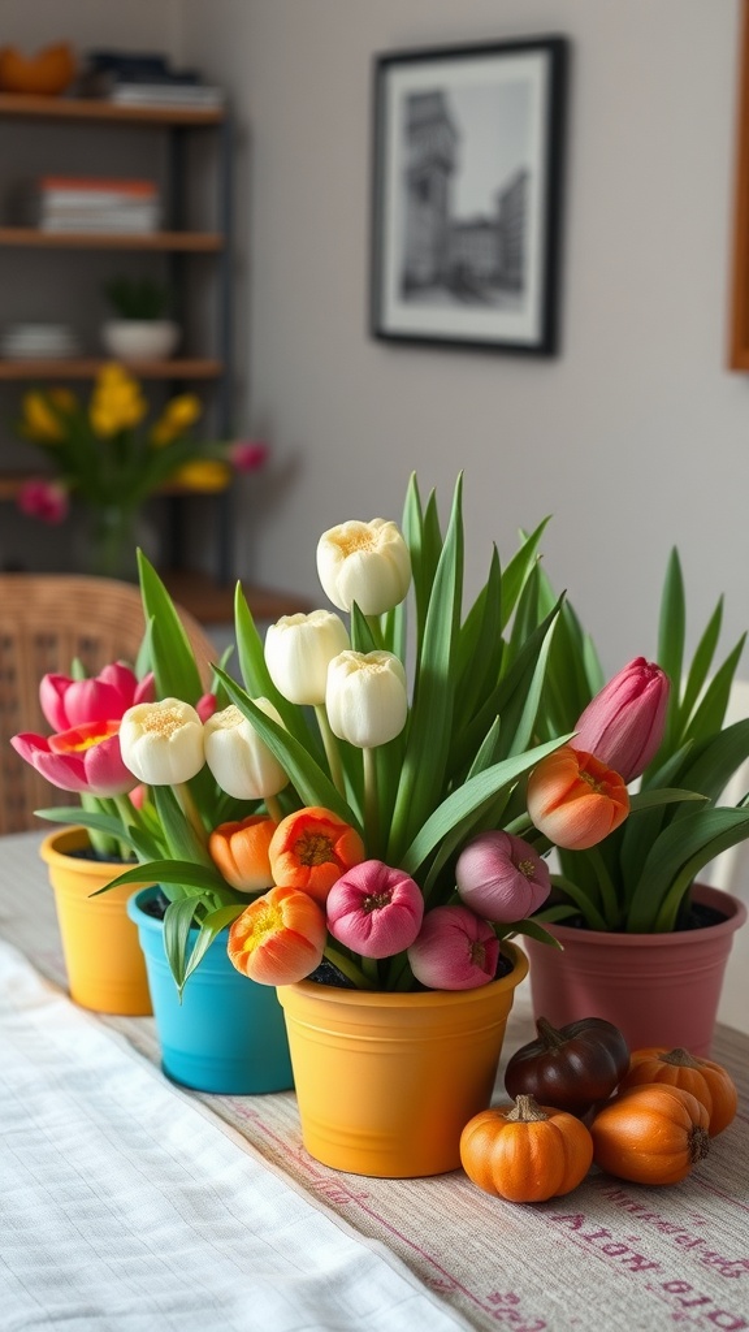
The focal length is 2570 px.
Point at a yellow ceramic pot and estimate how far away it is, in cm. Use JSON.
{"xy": [393, 1069], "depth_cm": 158.3}
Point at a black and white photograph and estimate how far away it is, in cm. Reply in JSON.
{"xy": [468, 195], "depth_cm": 393.2}
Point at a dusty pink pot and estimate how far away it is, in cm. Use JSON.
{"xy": [639, 978], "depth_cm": 171.2}
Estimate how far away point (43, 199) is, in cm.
447.9
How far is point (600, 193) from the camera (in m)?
3.636
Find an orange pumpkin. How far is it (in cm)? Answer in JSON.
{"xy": [525, 1151], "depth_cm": 156.0}
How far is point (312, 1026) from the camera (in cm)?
159.9
